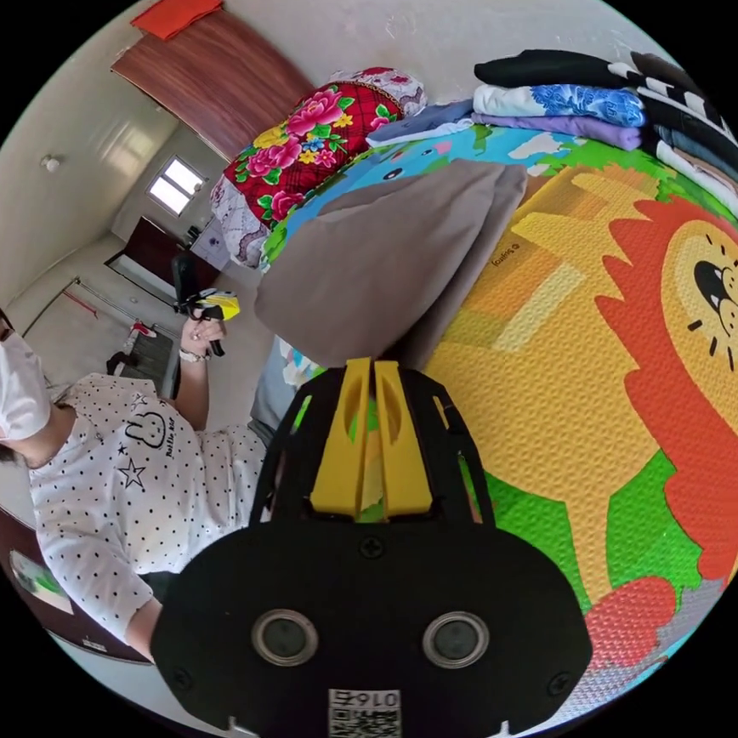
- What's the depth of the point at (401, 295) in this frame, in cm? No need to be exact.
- around 25 cm
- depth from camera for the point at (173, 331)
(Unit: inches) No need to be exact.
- around 125 in
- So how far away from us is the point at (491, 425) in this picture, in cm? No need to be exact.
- around 16 cm
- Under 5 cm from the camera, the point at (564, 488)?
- no
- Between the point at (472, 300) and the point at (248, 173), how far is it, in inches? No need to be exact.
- around 43 in
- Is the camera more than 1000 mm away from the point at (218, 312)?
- no
